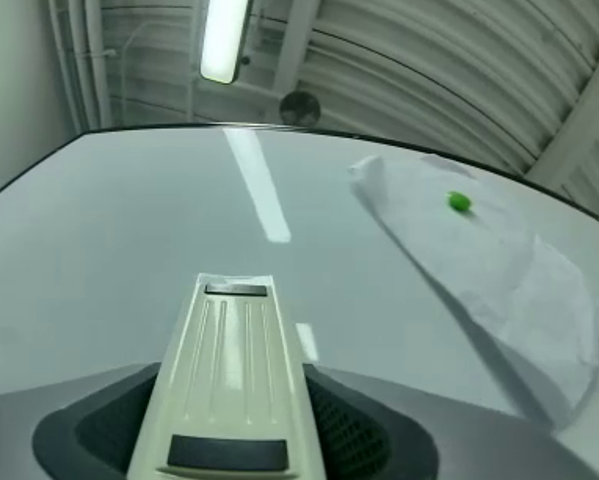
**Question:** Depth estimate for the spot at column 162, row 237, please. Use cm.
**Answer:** About 17.8 centimetres.

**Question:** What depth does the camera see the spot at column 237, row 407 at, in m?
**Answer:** About 0.072 metres.

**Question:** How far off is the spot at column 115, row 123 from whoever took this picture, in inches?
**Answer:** About 54.6 inches.

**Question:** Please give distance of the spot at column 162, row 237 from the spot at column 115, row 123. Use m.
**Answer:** About 1.994 metres.

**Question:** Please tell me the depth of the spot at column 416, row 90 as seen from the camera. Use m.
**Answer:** About 1.244 metres.

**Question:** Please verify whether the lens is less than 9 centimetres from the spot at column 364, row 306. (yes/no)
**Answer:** No.

